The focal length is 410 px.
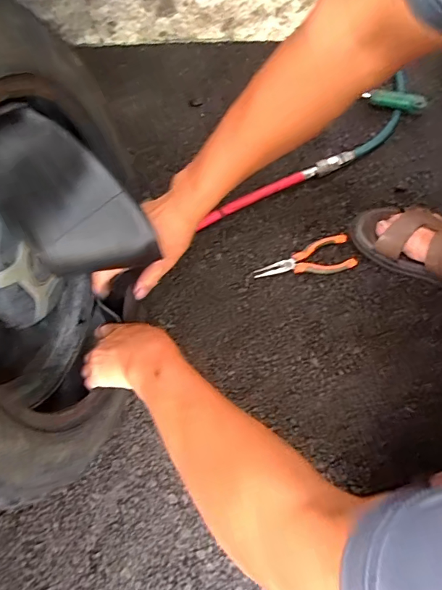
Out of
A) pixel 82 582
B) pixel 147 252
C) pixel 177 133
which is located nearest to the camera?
pixel 147 252

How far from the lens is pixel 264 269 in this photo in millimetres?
648

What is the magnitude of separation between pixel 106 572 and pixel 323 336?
0.430 metres

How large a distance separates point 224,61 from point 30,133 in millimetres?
576

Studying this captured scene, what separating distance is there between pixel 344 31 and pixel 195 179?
0.624ft

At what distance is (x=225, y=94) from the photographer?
774 mm

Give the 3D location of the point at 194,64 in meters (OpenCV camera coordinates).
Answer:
(-0.052, -0.453, 0.814)

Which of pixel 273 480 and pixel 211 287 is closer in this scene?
pixel 273 480

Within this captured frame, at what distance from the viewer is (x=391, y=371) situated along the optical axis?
59.5 centimetres

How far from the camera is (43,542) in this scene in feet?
1.784

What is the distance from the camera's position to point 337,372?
59.9 cm

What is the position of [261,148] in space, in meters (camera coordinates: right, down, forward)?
(0.039, -0.142, 0.401)

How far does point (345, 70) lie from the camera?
338 mm

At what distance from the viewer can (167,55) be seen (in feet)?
2.705

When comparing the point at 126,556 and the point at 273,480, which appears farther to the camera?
the point at 126,556

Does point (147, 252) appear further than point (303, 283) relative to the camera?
No

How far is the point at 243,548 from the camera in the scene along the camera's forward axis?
22.1cm

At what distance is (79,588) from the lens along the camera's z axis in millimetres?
525

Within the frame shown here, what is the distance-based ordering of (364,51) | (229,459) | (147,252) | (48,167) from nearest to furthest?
1. (229,459)
2. (364,51)
3. (48,167)
4. (147,252)

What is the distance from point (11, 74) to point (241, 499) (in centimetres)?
35.4

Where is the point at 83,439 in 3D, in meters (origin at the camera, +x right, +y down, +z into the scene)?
(-0.137, 0.144, 0.410)

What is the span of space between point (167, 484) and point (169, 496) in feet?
0.051

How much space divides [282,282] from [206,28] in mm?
563
